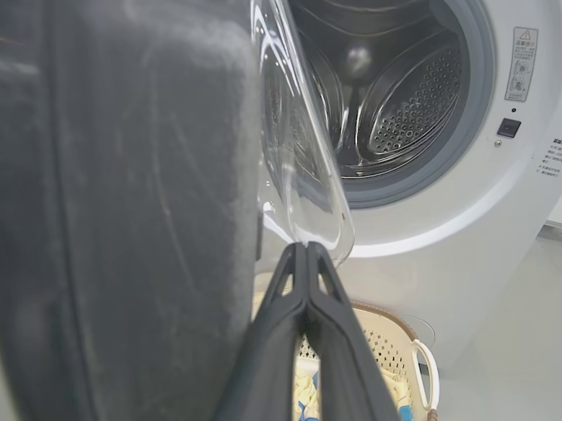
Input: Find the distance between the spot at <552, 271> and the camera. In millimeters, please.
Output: Approximately 994mm
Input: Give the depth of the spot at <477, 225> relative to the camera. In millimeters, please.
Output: Approximately 471mm
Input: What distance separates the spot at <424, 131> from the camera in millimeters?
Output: Approximately 453mm
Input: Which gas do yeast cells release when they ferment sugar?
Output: Carbon dioxide
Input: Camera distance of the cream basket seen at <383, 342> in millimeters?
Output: Approximately 591mm
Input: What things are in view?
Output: A front-loading washing machine with its door open, a cream basket holding some cloth, a dark gripper, and a large dark grey object on the left.
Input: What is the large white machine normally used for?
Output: Washing clothes
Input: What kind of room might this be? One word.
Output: Laundry
